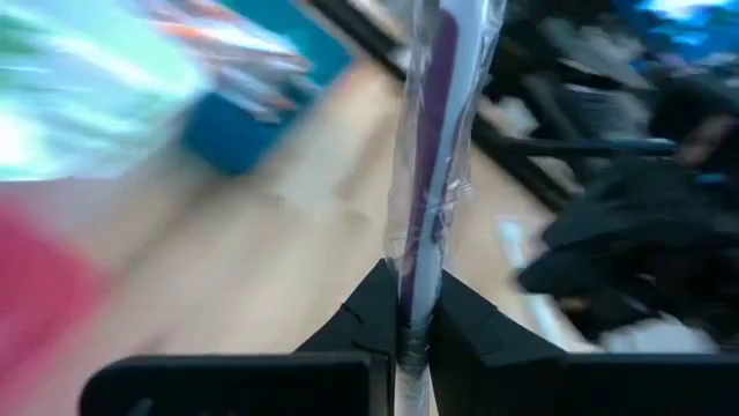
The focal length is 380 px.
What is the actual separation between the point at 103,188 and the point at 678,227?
0.34m

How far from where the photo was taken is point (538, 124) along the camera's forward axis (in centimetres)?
76.3

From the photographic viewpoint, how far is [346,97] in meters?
0.46

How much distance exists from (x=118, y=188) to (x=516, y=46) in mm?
500

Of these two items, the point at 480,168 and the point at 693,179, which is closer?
the point at 693,179

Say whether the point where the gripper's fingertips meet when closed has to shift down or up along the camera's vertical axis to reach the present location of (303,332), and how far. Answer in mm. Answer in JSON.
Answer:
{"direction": "down", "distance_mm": 69}

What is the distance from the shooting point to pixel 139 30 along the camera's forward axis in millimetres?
235

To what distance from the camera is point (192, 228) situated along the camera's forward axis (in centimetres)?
26.8

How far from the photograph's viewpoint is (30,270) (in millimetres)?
203

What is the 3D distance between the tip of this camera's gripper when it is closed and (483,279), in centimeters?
34.5

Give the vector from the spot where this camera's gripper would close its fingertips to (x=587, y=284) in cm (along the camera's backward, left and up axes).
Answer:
(-11.2, -11.8, -2.5)

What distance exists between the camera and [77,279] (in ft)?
0.70

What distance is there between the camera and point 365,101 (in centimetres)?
48.5

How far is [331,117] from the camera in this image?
428mm

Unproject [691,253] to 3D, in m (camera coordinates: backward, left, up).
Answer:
(-0.200, -0.172, -0.023)

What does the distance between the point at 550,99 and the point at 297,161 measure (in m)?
0.60

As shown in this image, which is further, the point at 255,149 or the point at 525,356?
the point at 255,149

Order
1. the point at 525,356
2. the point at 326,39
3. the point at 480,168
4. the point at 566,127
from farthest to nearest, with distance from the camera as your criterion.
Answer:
the point at 566,127 → the point at 480,168 → the point at 326,39 → the point at 525,356

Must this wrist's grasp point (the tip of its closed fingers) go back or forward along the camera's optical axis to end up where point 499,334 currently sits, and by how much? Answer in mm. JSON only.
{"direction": "back", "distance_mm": 45}

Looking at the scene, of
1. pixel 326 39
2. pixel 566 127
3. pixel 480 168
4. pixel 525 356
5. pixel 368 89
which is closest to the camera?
pixel 525 356

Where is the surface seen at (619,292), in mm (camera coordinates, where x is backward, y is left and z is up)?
(-225, -150, -50)

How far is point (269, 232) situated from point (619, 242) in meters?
0.24

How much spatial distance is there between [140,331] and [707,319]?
0.33 meters

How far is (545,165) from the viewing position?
27.07 inches

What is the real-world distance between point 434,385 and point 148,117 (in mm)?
201

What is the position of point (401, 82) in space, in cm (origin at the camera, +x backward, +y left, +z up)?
(-56.4, -4.3, 19.4)
